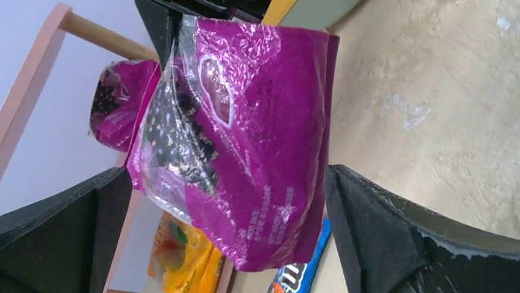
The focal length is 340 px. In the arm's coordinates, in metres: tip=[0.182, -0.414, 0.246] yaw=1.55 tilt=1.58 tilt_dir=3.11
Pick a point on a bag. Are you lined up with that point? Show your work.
Bag: at (254, 136)
Going straight down, the gripper lands at: (305, 201)
Error right in the image ≈ 0.001 m
Error up in the image ≈ 0.026 m
Image right, in the arm's axes = (cos(yaw), sin(yaw)) = (cos(1.55), sin(1.55)) = (0.021, 1.000)
Image up, in the arm's axes = (-sin(yaw), cos(yaw)) = (-1.000, 0.021)
Move = error right · image right + error up · image up = 0.001 · (0.021, 1.000) + 0.026 · (-1.000, 0.021) = (-0.026, 0.002) m
Goal = tip + move = (0.182, -0.414) + (-0.026, 0.002) = (0.156, -0.412) m
Distance to move = √((-0.026)² + 0.002²) = 0.026 m
Lined up (within 0.02 m)? 0.026 ≥ 0.02, so no
